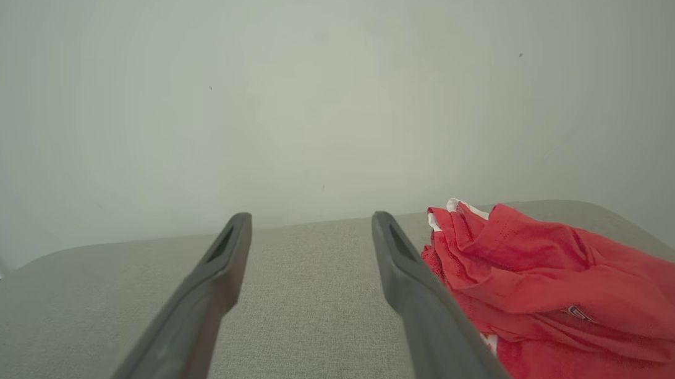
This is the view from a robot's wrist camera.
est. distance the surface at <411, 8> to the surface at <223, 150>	0.433 m
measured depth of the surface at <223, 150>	0.613 m
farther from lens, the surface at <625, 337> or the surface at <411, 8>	The surface at <411, 8>
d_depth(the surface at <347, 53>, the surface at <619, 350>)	0.318 m
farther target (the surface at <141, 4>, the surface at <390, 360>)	The surface at <141, 4>
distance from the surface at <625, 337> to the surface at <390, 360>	0.164 m
